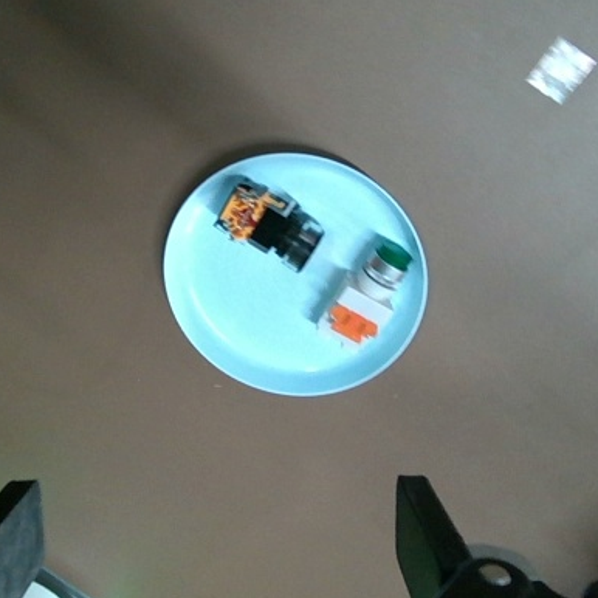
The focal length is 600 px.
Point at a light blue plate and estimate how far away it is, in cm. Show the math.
Location: (244, 307)
Endpoints: (164, 274), (426, 274)
Apparent size = 426 - 164 = 262 px
Real size: about 18.4 cm
Depth = focal length * real size / apparent size = 600 * 18.4 / 262 = 42.1 cm
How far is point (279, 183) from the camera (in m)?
0.41
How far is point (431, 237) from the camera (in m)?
0.41
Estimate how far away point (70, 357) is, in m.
0.50
